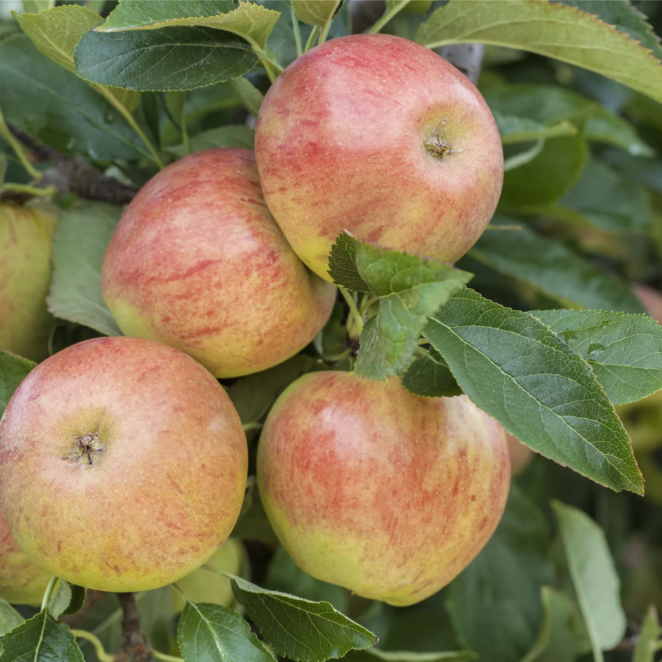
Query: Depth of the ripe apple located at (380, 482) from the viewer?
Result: 31.3 centimeters
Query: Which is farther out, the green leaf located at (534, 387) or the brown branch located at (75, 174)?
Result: The brown branch
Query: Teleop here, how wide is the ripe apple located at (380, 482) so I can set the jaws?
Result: 7.6 centimeters
